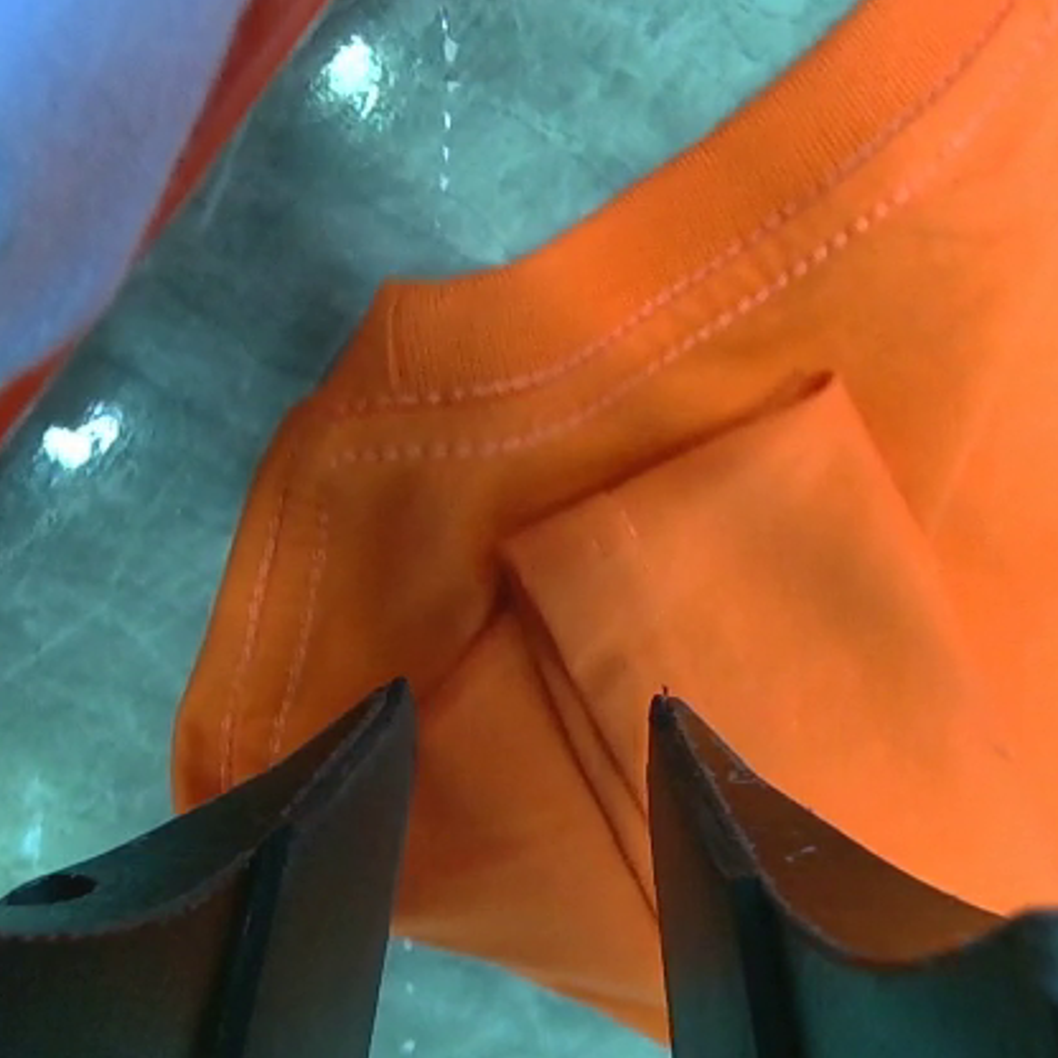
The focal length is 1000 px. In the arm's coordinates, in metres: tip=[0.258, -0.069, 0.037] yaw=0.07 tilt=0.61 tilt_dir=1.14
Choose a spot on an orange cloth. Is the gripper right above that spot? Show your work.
Orange cloth: at (937, 431)
Spot straight below the gripper: (498, 665)
Gap right in the picture ≈ 0.084 m
Gap up in the picture ≈ 0.034 m
Picture right, in the arm's axes = (cos(yaw), sin(yaw)) = (cos(0.07), sin(0.07)) = (0.998, 0.070)
Picture up, in the arm's axes = (-sin(yaw), cos(yaw)) = (-0.070, 0.998)
Move = gap right * picture right + gap up * picture up = 0.084 * (0.998, 0.070) + 0.034 * (-0.070, 0.998) = (0.081, 0.040) m
Target = tip + move = (0.258, -0.069) + (0.081, 0.040) = (0.339, -0.029) m
Distance to move = sqrt(0.081^2 + 0.040^2) = 0.090 m
Lined up (within 0.02 m)? 0.090 >= 0.02, so no
